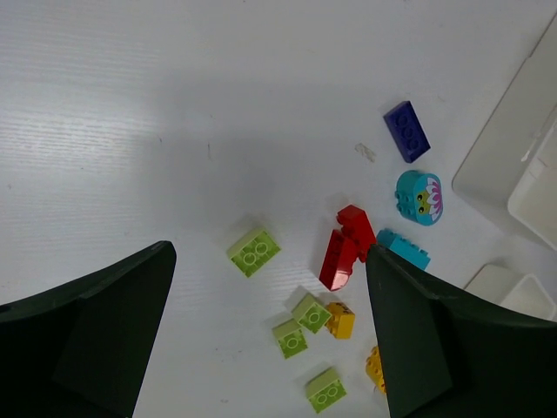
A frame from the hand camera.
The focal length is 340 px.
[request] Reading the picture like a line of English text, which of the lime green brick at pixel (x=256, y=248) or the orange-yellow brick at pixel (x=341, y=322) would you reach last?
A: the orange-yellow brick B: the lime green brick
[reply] A: the orange-yellow brick
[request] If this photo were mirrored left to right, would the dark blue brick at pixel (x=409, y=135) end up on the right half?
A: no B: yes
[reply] A: no
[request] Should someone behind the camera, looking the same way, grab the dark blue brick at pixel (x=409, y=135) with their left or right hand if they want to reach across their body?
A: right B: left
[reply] B: left
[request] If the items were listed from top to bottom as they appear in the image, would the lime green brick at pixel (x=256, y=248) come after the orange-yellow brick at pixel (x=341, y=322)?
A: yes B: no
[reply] B: no
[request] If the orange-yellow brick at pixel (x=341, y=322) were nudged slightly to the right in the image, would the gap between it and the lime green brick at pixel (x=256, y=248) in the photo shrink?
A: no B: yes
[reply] A: no
